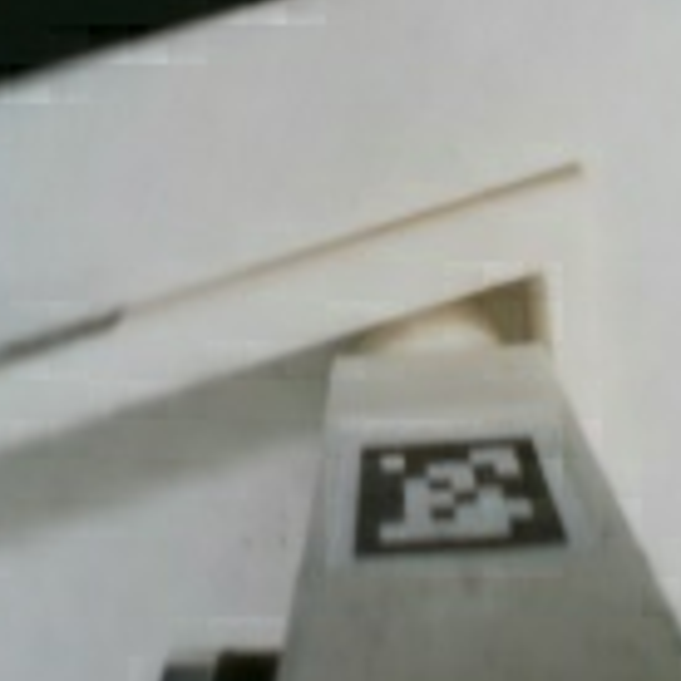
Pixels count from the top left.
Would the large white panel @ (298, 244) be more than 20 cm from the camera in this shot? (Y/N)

N

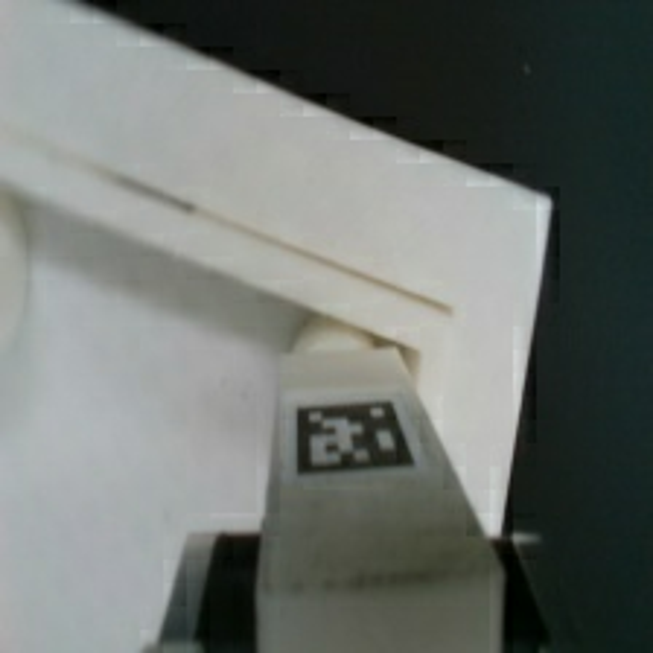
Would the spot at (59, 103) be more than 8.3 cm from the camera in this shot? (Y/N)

Y

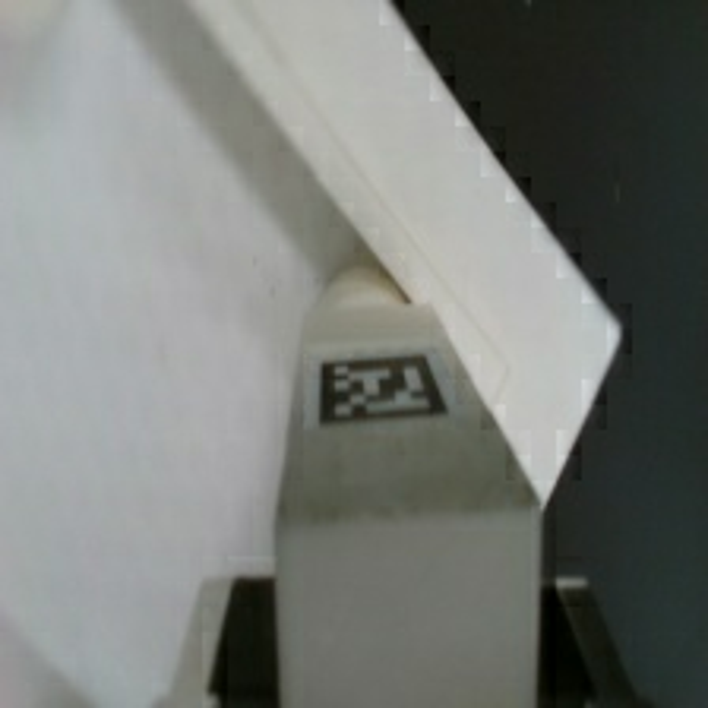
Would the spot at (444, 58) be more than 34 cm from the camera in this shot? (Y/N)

N

